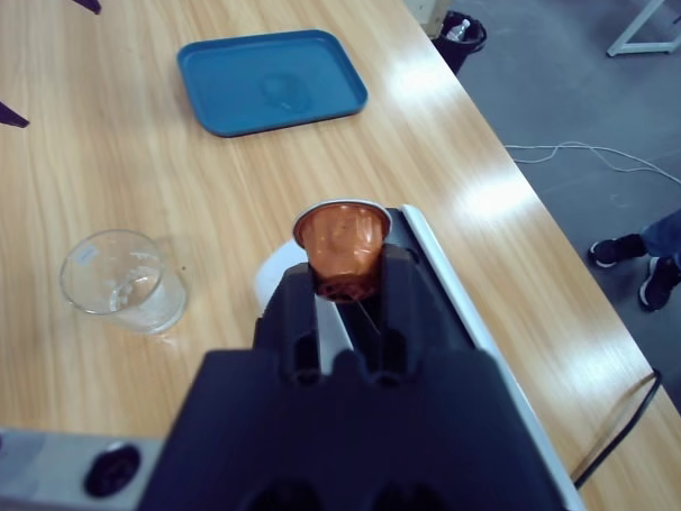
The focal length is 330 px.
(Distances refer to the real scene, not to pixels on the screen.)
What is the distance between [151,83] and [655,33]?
11.436 ft

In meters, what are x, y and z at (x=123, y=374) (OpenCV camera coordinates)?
(-0.197, 0.108, 0.299)

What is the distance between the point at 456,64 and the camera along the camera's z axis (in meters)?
1.508

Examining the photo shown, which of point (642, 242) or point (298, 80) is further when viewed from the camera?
point (642, 242)

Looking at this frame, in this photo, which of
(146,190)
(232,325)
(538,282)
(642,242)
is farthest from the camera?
(642,242)

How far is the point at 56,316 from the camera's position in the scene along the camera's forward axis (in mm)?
312

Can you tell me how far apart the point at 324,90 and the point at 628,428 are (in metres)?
0.555

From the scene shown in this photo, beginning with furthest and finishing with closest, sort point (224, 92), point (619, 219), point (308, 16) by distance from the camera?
point (619, 219)
point (308, 16)
point (224, 92)

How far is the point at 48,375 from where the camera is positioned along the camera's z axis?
28.9 cm

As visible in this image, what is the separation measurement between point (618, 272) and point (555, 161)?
23.09 inches

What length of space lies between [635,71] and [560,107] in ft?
2.797

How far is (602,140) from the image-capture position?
5.649 feet

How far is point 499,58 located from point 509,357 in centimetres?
204.9

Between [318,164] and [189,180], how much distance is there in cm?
15.5

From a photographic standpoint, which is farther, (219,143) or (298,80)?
(298,80)

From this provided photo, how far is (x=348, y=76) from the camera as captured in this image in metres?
0.503

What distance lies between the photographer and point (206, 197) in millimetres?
389

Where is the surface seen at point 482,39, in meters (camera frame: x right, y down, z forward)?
(0.599, -0.909, 1.437)

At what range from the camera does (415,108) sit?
50.2cm

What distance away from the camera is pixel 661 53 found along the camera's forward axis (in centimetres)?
226.1

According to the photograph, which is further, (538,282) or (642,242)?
(642,242)

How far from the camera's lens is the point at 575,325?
0.392 meters

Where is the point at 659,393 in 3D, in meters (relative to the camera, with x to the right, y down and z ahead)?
(0.378, 0.164, 0.372)
